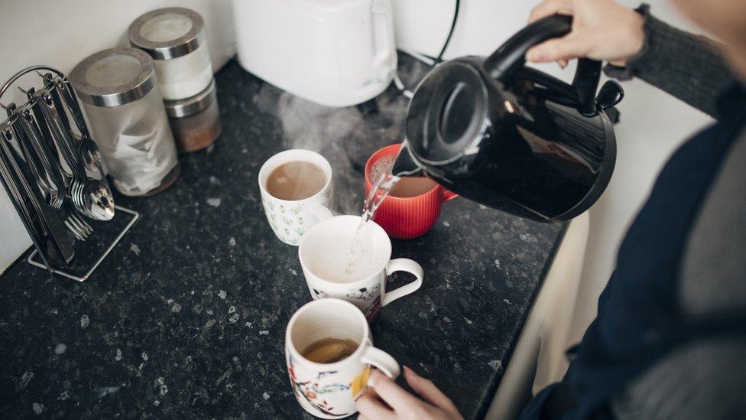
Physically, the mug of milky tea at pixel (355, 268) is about 13.2 cm in length.
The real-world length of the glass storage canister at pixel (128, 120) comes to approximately 17.1 cm.
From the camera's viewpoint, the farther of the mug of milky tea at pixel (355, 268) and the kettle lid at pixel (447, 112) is the mug of milky tea.
